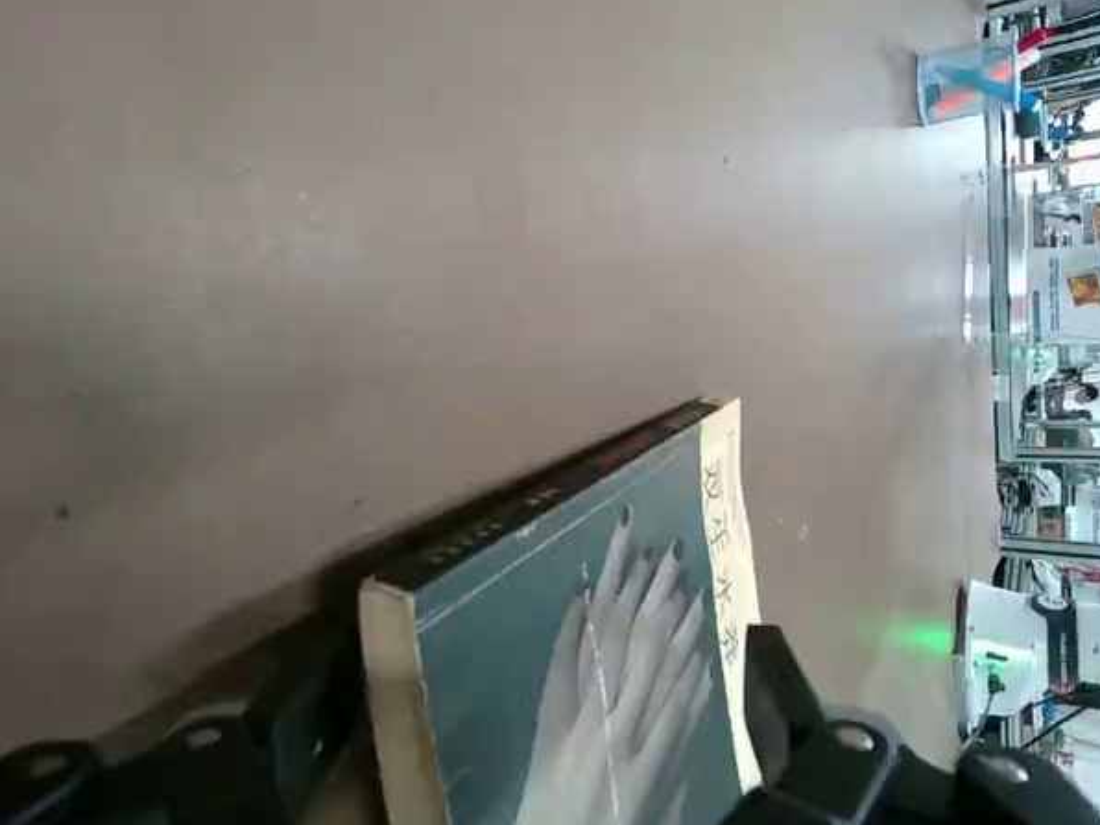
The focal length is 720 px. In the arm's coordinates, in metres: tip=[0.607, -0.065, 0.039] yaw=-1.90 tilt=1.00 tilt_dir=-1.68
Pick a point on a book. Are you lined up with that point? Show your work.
Book: at (556, 650)
Going straight down, the gripper lands at: (523, 633)
Offset right in the image ~ 0.016 m
Offset up in the image ~ -0.008 m
Image right, in the arm's axes = (cos(yaw), sin(yaw)) = (cos(-1.90), sin(-1.90)) = (-0.323, -0.946)
Image up, in the arm's axes = (-sin(yaw), cos(yaw)) = (0.946, -0.323)
Move = offset right * image right + offset up * image up = 0.016 * (-0.323, -0.946) + (-0.008) * (0.946, -0.323) = (-0.013, -0.013) m
Target = tip + move = (0.607, -0.065) + (-0.013, -0.013) = (0.594, -0.078) m
Distance to move = sqrt((-0.013)**2 + (-0.013)**2) = 0.018 m
Lined up (within 0.02 m)? 0.018 < 0.02, so yes
